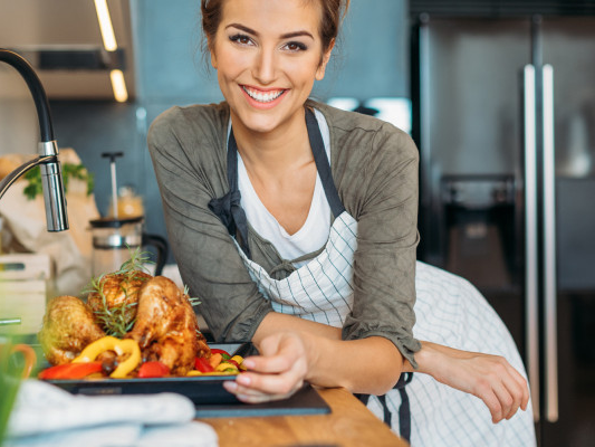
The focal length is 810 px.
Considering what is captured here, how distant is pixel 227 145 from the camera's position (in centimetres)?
136

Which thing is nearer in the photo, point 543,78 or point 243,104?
point 243,104

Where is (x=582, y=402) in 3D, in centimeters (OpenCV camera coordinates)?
(118, 74, 333)

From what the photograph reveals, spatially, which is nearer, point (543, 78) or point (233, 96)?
point (233, 96)

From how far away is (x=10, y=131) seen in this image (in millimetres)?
2162

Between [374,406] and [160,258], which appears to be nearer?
[374,406]

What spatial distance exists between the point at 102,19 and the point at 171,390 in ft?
3.64

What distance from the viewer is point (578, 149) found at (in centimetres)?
334

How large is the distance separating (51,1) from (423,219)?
2.10 meters

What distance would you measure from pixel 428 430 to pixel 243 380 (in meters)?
0.81

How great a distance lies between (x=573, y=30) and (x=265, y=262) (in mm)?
2469

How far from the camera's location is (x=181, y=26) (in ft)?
11.0

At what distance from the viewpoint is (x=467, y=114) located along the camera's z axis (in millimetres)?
3318

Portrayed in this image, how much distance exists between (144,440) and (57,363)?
0.31m

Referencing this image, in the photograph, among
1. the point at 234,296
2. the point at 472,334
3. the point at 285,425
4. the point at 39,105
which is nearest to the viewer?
the point at 285,425

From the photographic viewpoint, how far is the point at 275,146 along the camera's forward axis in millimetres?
1365

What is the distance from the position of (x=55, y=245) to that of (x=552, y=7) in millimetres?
2500

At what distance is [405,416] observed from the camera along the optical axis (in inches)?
50.0

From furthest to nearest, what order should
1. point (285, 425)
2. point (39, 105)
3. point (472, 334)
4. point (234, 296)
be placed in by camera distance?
point (472, 334)
point (234, 296)
point (39, 105)
point (285, 425)

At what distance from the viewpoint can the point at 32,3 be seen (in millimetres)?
1533

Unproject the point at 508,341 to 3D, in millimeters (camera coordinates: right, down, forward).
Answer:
(452, 252, 1724)

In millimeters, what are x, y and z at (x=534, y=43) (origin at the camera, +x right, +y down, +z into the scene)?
(978, -745, 3323)

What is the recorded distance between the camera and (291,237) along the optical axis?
135cm
